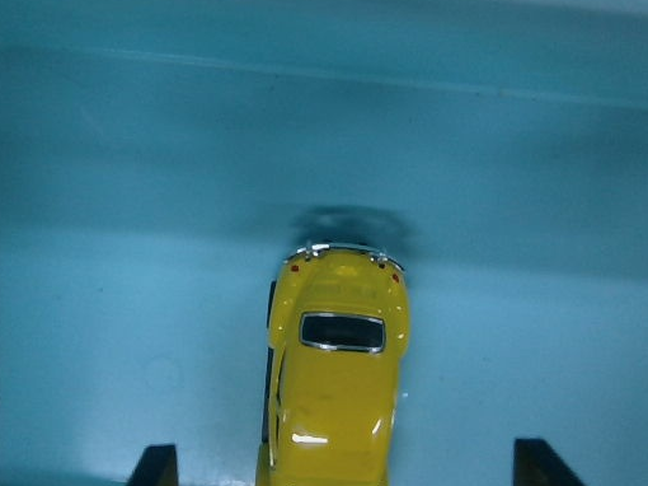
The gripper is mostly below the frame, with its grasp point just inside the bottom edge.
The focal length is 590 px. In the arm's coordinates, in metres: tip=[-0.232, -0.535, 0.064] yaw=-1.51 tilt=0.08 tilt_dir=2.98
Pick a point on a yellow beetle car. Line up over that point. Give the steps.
Yellow beetle car: pixel (333, 405)
Going straight down, the gripper lands at: (339, 423)
Offset right in the picture ≈ -0.002 m
Offset up in the picture ≈ 0.005 m
Picture right, in the arm's axes = (cos(yaw), sin(yaw)) = (cos(-1.51), sin(-1.51)) = (0.061, -0.998)
Picture up, in the arm's axes = (-sin(yaw), cos(yaw)) = (0.998, 0.061)
Move = offset right × picture right + offset up × picture up = -0.002 × (0.061, -0.998) + 0.005 × (0.998, 0.061) = (0.005, 0.002) m
Target = tip + move = (-0.232, -0.535) + (0.005, 0.002) = (-0.227, -0.533) m
Distance to move = √(0.005² + 0.002²) = 0.005 m
Lined up before moving (within 0.02 m)? 0.005 < 0.02, so yes
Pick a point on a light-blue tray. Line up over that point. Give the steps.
Light-blue tray: pixel (120, 322)
Going straight down, the gripper lands at: (339, 423)
Offset right in the picture ≈ -0.078 m
Offset up in the picture ≈ 0.022 m
Picture right, in the arm's axes = (cos(yaw), sin(yaw)) = (cos(-1.51), sin(-1.51)) = (0.061, -0.998)
Picture up, in the arm's axes = (-sin(yaw), cos(yaw)) = (0.998, 0.061)
Move = offset right × picture right + offset up × picture up = -0.078 × (0.061, -0.998) + 0.022 × (0.998, 0.061) = (0.017, 0.079) m
Target = tip + move = (-0.232, -0.535) + (0.017, 0.079) = (-0.215, -0.456) m
Distance to move = √(0.017² + 0.079²) = 0.081 m
Lined up before moving (within 0.02 m)? 0.081 ≥ 0.02, so no
